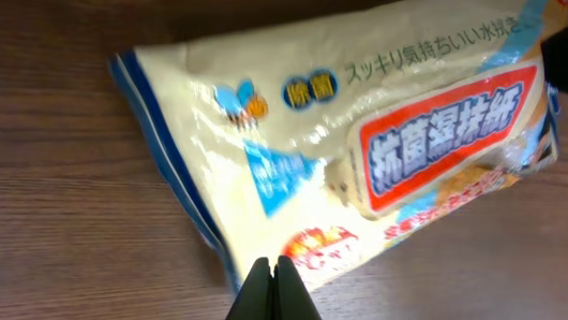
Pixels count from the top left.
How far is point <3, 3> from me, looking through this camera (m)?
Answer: 0.114
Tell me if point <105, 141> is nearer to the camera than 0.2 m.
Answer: yep
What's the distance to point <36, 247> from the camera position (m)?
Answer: 0.140
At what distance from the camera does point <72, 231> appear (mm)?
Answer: 143
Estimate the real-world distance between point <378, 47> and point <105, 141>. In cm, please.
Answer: 11.5
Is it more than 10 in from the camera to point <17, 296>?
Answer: nope
